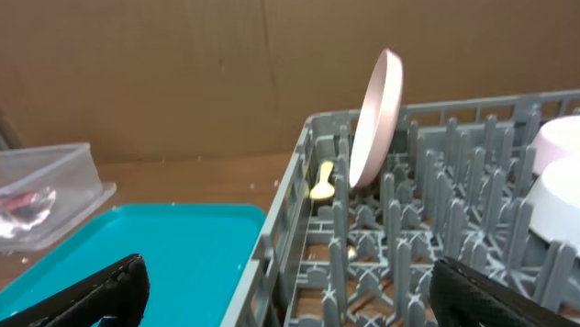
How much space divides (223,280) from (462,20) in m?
0.54

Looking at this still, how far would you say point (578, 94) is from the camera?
0.43 m

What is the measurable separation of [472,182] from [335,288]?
0.761 feet

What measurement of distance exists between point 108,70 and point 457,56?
2.321 feet

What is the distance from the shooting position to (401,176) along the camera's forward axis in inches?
17.75

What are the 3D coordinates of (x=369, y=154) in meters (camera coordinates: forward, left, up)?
(0.325, -0.087, 0.010)

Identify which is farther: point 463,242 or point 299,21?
point 299,21

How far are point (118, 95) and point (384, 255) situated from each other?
66.0cm

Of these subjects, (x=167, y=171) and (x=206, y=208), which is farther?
(x=167, y=171)

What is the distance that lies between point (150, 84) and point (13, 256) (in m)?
0.39

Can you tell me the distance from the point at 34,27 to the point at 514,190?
0.94m

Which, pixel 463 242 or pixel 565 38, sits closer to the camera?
pixel 463 242

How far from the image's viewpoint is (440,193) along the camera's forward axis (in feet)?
1.03

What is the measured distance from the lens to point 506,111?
465mm

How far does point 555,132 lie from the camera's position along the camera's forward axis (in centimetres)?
34.7

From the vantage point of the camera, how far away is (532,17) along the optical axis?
468 mm

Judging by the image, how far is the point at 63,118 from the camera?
741 millimetres

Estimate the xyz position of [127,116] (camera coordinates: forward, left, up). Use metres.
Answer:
(0.699, 0.386, 0.112)

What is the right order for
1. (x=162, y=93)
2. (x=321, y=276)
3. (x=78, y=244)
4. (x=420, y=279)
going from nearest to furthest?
(x=420, y=279), (x=321, y=276), (x=78, y=244), (x=162, y=93)

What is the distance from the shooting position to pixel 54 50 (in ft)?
2.16

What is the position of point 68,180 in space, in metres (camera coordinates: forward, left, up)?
(0.512, 0.386, -0.030)

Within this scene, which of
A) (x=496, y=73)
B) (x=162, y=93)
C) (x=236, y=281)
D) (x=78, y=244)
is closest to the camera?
(x=236, y=281)

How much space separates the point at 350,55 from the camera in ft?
1.78
